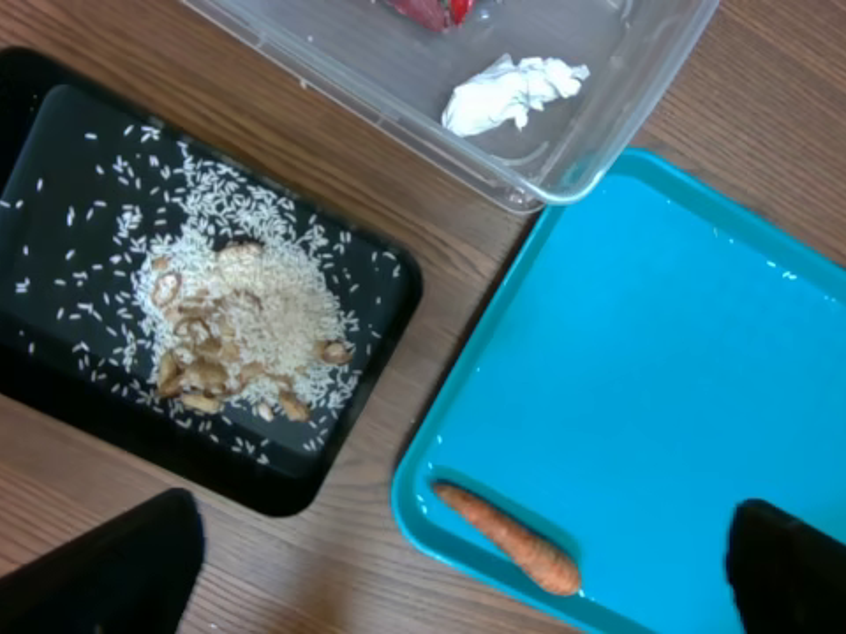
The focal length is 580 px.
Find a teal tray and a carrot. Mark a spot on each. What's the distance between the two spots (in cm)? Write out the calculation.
Teal tray: at (690, 375), depth ≈ 39.4 cm
Carrot: at (533, 553), depth ≈ 38.3 cm
Offset in the image plane ≈ 16.1 cm
Depth offset = 39.4 - 38.3 = 1.1 cm
Distance = sqrt(offset in the image plane^2 + depth offset^2) = sqrt(16.1^2 + 1.1^2) = 16.1 cm
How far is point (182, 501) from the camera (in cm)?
9.0
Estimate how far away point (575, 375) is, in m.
0.388
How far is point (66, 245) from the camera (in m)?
0.355
